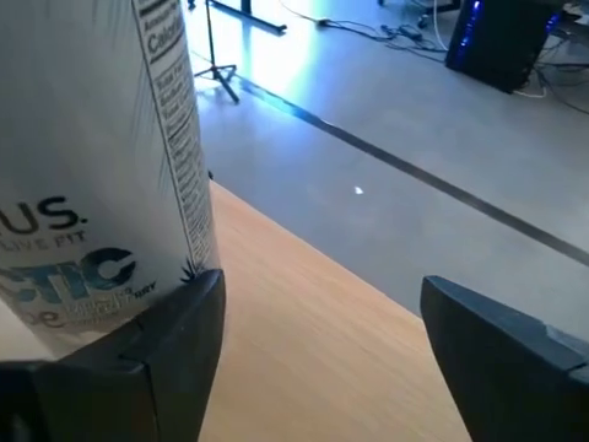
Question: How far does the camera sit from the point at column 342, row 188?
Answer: 177.0 cm.

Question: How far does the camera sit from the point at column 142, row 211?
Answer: 8.1 cm.

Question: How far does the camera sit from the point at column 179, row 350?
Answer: 7.0 cm.

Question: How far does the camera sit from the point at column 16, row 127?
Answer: 5.9 cm.

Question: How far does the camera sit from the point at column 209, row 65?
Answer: 243.0 cm.

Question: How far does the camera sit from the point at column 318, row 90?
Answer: 235.0 cm.

